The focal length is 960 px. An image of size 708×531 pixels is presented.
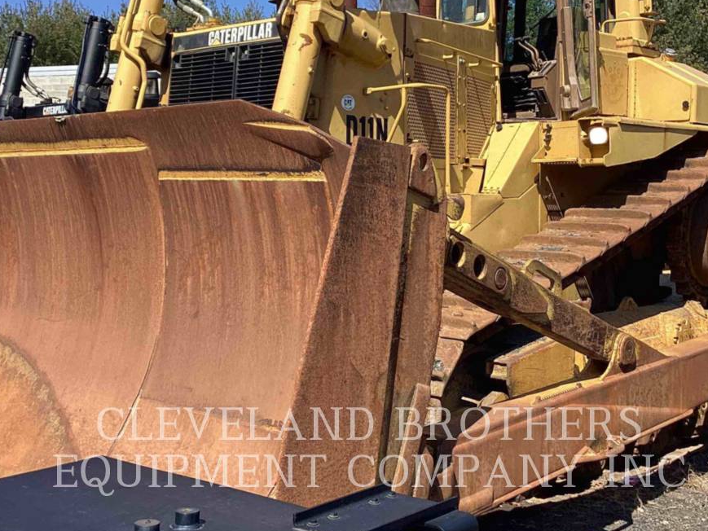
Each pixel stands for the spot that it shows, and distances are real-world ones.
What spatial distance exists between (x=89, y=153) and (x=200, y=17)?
3035mm

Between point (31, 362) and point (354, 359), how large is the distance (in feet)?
6.33

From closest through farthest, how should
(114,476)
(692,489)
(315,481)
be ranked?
1. (114,476)
2. (315,481)
3. (692,489)

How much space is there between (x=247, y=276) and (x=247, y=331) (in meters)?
0.21

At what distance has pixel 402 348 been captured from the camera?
320 centimetres

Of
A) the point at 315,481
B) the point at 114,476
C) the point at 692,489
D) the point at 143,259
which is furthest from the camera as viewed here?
the point at 692,489

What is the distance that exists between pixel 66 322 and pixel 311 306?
1509 millimetres

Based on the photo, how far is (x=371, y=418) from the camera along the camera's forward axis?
309 centimetres

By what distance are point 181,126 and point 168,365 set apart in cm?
95

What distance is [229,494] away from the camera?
2.02 m

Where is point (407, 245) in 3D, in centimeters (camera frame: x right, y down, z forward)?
(18, -7, 321)

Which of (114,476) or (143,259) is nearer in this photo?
(114,476)

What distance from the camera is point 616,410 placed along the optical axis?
4567 millimetres

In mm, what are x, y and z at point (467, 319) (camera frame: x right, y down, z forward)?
(518, 246, 4392)

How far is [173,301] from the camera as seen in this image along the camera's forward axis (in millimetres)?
3876

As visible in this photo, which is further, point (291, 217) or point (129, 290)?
point (129, 290)

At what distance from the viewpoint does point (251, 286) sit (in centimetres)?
357

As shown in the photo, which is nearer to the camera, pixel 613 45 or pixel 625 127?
pixel 625 127

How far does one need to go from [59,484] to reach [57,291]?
249 cm

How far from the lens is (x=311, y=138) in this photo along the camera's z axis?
10.2 ft

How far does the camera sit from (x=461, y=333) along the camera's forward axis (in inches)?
168

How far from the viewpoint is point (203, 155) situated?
356 centimetres

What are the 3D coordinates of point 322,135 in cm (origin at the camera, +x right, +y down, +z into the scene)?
(-10, -42, 310)
